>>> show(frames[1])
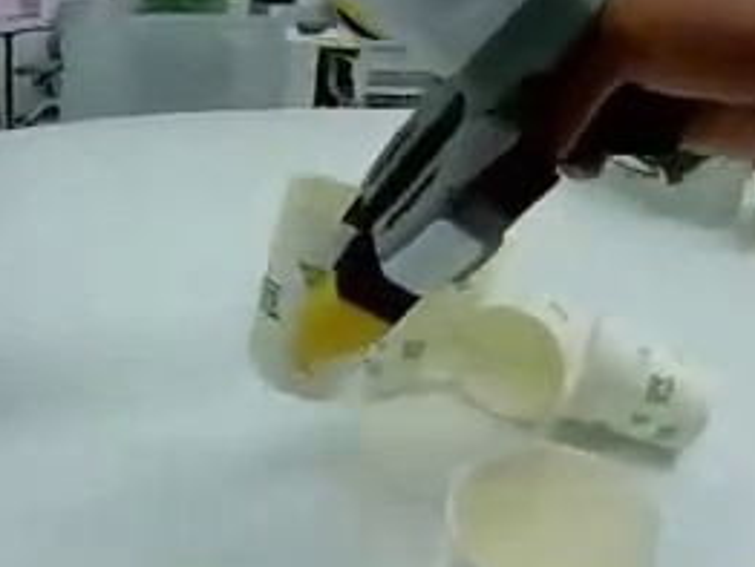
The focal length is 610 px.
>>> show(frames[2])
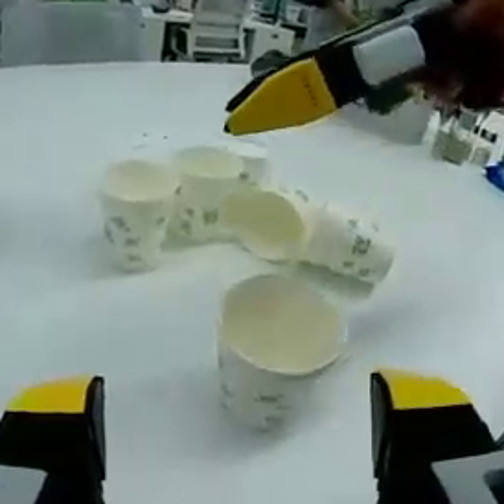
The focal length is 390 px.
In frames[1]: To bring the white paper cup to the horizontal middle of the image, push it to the left.
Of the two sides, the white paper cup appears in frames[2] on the left.
